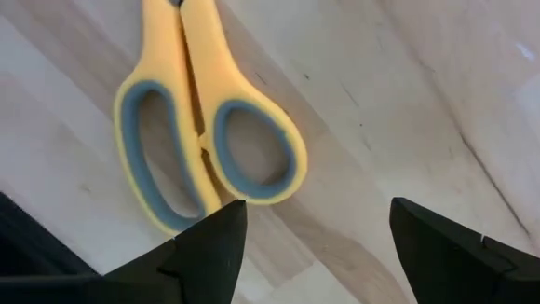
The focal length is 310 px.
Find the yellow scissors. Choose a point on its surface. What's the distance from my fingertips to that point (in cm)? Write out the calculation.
Where the fingertips would meet: at (325, 215), depth ≈ 10.9 cm
Yellow scissors: at (181, 22), depth ≈ 11.2 cm
Forward = object depth - fingertip depth = 11.2 - 10.9 = 0.3 cm
Right of the fingertips ≈ -5.3 cm
Down from the fingertips ≈ -7.1 cm
Distance = sqrt(forward^2 + right^2 + down^2) = sqrt(0.3^2 + (-5.3)^2 + (-7.1)^2) = 8.9 cm
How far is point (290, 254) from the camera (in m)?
0.153
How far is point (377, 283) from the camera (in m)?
0.156
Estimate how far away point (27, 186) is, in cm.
14.7
